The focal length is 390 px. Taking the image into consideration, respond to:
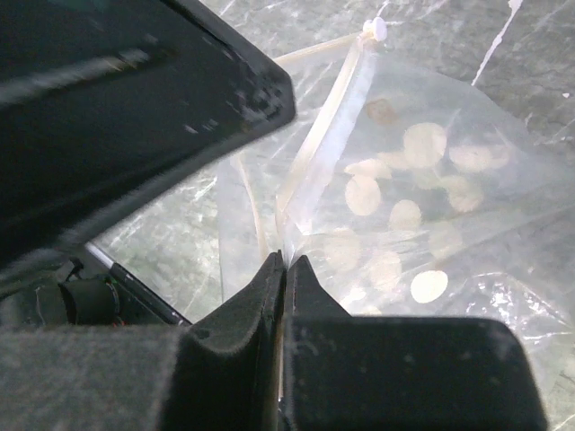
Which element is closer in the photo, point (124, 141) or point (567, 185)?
point (124, 141)

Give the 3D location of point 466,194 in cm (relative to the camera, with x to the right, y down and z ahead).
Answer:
(15.7, -1.8, 33.3)

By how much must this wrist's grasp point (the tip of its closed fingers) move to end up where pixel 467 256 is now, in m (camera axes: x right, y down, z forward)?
(0.154, 0.017, 0.178)

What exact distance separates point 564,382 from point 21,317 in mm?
447

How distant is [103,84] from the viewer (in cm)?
6.9

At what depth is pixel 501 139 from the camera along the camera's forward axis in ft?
1.052

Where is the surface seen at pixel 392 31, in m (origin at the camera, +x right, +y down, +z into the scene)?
(0.098, -0.172, 0.359)

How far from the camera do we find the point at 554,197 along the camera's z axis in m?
0.307

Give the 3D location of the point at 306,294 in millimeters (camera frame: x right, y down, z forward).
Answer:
(5, 20, 100)

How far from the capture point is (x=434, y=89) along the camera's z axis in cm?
34.3

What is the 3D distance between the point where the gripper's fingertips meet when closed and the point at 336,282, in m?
0.218

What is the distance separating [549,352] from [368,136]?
236 millimetres

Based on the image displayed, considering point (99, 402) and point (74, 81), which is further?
point (74, 81)

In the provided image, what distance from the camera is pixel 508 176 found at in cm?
32.1

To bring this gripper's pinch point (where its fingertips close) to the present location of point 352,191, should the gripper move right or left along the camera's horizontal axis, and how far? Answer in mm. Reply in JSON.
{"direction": "right", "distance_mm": 61}

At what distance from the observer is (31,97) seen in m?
0.063

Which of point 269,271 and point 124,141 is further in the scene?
point 269,271

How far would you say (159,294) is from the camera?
446 mm

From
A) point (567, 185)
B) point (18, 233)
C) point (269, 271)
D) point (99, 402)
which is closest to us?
point (99, 402)

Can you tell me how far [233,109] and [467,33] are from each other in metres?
0.329

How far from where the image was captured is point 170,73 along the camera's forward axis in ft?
0.253

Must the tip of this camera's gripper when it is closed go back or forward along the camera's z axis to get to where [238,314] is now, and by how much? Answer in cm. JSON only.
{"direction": "back", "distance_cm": 6.3}

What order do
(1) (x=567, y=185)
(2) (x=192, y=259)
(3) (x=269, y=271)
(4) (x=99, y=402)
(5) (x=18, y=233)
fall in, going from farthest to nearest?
(2) (x=192, y=259), (1) (x=567, y=185), (3) (x=269, y=271), (5) (x=18, y=233), (4) (x=99, y=402)

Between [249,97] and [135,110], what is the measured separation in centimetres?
2.6

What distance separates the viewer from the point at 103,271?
471 mm

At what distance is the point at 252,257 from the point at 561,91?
1.025 ft

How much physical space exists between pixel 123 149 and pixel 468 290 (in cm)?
32.1
